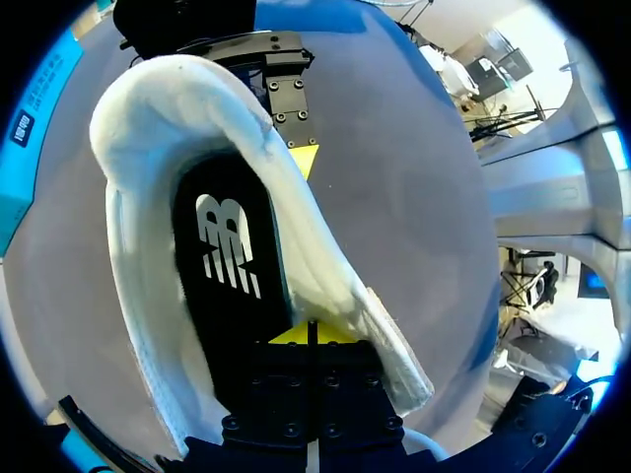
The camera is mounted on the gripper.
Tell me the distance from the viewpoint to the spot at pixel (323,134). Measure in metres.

0.160 metres.

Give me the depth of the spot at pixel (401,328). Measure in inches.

6.9 inches.

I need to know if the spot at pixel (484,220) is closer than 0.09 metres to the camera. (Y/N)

N.

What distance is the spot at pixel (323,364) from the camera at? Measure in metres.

0.074 metres.

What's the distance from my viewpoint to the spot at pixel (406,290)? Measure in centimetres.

17.7 centimetres.

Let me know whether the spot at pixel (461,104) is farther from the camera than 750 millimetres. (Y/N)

Y.

